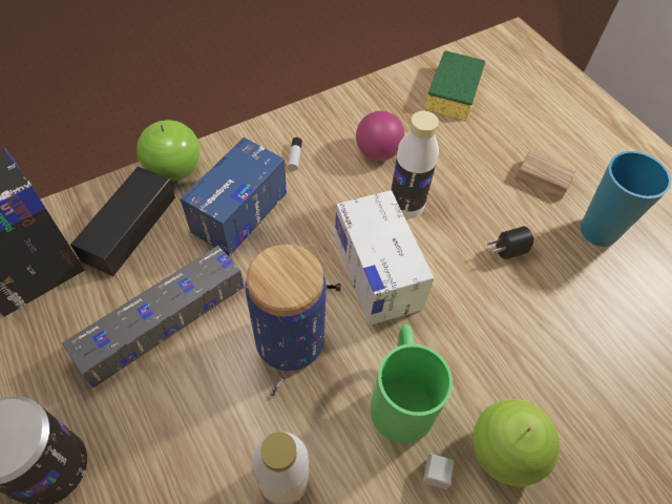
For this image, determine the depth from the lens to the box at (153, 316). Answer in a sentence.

It's roughly 63.4 cm from the lens.

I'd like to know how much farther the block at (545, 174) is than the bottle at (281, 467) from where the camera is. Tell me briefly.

Around 30.0 cm, I think.

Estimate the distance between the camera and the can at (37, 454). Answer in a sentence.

Its depth is about 48.8 cm.

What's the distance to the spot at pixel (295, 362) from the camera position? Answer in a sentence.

The camera is 62.4 cm from the spot at pixel (295, 362).

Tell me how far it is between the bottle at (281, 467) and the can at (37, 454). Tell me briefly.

Around 20.4 cm, point to point.

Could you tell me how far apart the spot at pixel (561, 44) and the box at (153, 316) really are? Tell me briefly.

Just about 217.4 cm.

